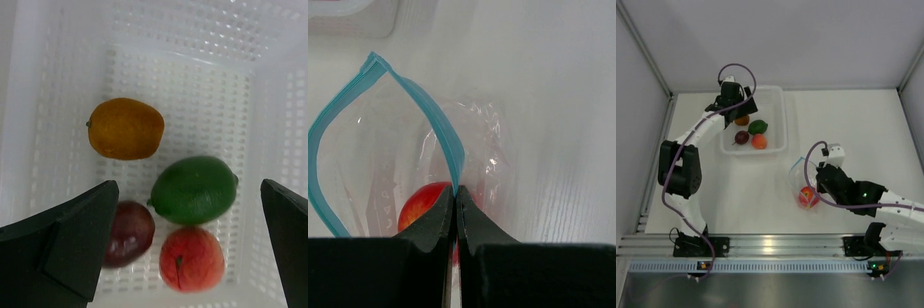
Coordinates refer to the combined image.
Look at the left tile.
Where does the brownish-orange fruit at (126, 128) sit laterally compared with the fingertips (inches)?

It's 2.1 in to the left.

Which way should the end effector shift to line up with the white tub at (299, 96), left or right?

It's right for the white tub at (299, 96).

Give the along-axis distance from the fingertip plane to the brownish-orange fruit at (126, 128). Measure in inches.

Still 2.9 in.

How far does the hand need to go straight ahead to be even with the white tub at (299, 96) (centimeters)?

The white tub at (299, 96) is 13.4 cm ahead.

